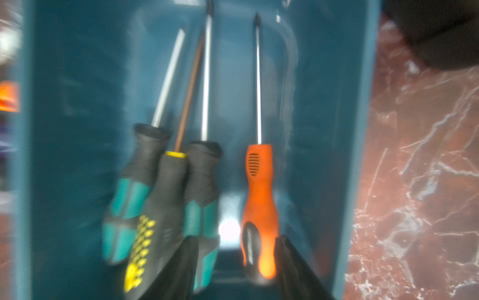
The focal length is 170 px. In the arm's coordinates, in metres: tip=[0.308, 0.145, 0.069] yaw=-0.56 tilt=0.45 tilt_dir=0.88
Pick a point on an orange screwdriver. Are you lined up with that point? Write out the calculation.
Orange screwdriver: at (259, 186)
Going straight down, the gripper lands at: (233, 208)
Gap right in the picture ≈ 0.020 m
Gap up in the picture ≈ 0.023 m
Picture right, in the arm's axes = (cos(yaw), sin(yaw)) = (cos(-0.56), sin(-0.56)) = (0.847, -0.531)
Picture up, in the arm's axes = (-sin(yaw), cos(yaw)) = (0.531, 0.847)
Move = gap right × picture right + gap up × picture up = 0.020 × (0.847, -0.531) + 0.023 × (0.531, 0.847) = (0.029, 0.009) m
Goal = tip + move = (0.308, 0.145) + (0.029, 0.009) = (0.337, 0.154) m
Distance to move = √(0.029² + 0.009²) = 0.030 m
Lined up (within 0.02 m)? 0.030 ≥ 0.02, so no
